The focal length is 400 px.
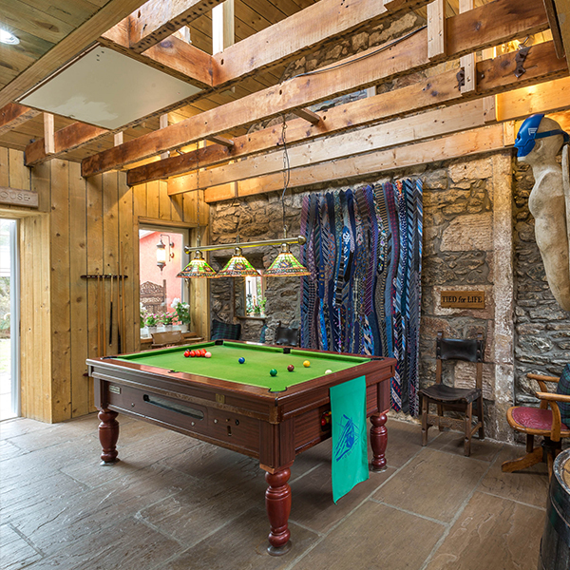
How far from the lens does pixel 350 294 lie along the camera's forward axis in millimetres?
4289

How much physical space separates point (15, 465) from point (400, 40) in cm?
399

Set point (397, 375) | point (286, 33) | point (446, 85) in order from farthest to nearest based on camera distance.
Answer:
1. point (397, 375)
2. point (446, 85)
3. point (286, 33)

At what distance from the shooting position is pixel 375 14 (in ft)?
5.75

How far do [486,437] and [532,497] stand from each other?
3.24 feet

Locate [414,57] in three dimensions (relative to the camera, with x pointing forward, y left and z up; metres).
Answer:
(2.14, -0.69, 1.21)

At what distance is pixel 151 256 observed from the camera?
552 centimetres

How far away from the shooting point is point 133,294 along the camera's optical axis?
484 centimetres

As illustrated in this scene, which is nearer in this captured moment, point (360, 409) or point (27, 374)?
point (360, 409)

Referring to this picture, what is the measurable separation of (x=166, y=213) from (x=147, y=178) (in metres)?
0.76

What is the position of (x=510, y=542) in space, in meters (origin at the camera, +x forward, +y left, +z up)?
(2.15, -1.20, -1.38)

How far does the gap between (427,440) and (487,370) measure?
812 millimetres

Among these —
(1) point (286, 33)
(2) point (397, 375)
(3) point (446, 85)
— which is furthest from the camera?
(2) point (397, 375)

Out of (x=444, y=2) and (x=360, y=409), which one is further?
(x=360, y=409)

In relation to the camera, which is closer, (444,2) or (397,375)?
(444,2)

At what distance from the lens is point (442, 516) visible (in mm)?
2408

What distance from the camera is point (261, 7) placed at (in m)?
3.91

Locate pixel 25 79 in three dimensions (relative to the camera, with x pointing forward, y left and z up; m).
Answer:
(2.06, 1.33, 1.05)

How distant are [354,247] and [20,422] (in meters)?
3.92

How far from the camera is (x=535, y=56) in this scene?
2.23 meters

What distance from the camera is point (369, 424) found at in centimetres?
384

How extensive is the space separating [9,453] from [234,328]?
2.79 meters

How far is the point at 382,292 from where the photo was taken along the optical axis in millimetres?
4078
